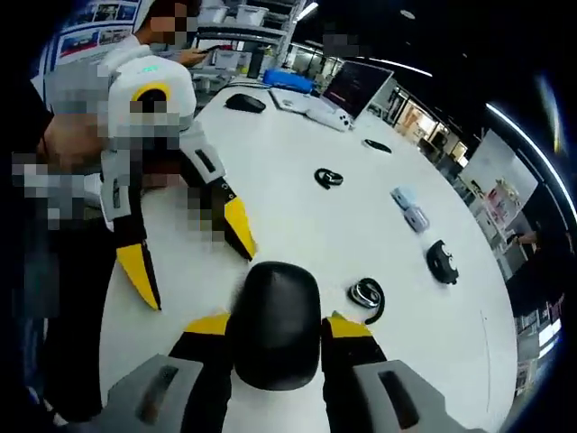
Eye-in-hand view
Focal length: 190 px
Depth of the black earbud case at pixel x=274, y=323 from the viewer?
9.9 cm.
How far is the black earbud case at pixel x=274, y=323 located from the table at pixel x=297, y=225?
11.5 cm.
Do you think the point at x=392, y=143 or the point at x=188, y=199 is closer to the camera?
The point at x=188, y=199.
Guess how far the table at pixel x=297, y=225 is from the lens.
19.7 cm.
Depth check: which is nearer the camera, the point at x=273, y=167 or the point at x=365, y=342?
The point at x=365, y=342.
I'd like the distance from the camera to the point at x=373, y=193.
29.4 cm.
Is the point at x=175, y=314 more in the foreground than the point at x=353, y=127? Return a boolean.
True
